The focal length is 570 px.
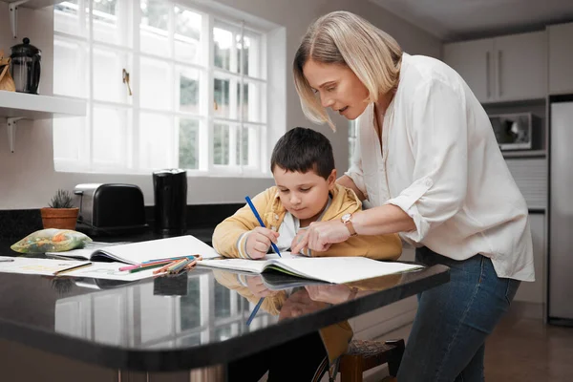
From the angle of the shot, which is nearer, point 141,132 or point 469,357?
point 469,357

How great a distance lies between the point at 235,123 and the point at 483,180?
88.2 inches

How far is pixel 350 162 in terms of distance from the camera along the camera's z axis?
4262mm

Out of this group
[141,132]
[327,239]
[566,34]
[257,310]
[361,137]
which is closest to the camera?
[257,310]

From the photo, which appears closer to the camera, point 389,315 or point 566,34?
point 389,315

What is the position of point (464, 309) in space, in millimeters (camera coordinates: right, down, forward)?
(403, 269, 1283)

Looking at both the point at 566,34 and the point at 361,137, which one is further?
the point at 566,34

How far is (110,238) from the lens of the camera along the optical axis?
2146 millimetres

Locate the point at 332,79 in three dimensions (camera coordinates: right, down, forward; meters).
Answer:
(0.11, -0.26, 1.33)

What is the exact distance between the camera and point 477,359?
145cm

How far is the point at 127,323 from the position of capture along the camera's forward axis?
0.67m

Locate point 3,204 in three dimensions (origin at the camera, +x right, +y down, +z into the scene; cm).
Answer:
(-105, 5, 211)

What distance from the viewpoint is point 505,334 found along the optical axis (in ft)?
13.6

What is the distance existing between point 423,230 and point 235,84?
7.94ft

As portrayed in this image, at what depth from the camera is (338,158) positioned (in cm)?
398

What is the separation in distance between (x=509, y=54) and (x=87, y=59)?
3.83m

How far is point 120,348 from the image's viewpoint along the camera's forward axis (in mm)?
565

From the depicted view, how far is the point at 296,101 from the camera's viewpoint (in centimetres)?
359

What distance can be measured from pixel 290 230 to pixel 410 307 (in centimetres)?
237

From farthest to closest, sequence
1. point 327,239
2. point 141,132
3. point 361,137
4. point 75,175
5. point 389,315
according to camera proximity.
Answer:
point 389,315
point 141,132
point 75,175
point 361,137
point 327,239

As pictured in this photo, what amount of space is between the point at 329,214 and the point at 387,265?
0.39m

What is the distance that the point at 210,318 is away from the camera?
705mm

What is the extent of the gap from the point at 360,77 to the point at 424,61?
0.15 metres
